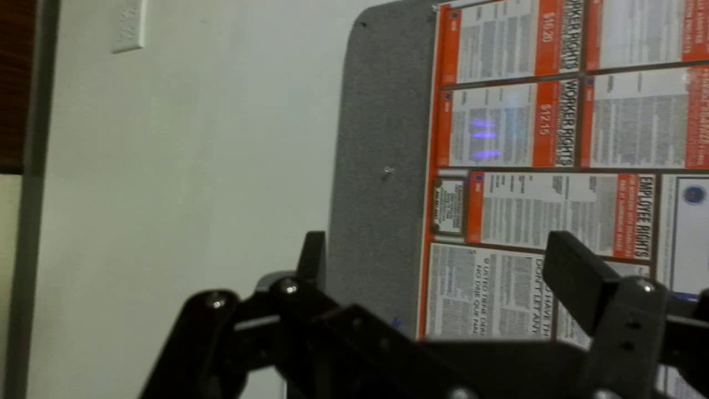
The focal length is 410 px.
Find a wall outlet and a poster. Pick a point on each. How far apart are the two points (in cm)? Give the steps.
Wall outlet: at (129, 31), depth ~ 89.1 cm
Poster: at (505, 123), depth ~ 46.4 cm
Difference in the image plane ~ 72.6 cm
Depth difference = 89.1 - 46.4 = 42.7 cm
Distance = sqrt(difference in the image plane**2 + depth difference**2) = sqrt(72.6**2 + 42.7**2) = 84.2 cm
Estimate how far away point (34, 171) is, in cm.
109.3
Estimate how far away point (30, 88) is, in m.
1.133
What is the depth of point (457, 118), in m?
0.493
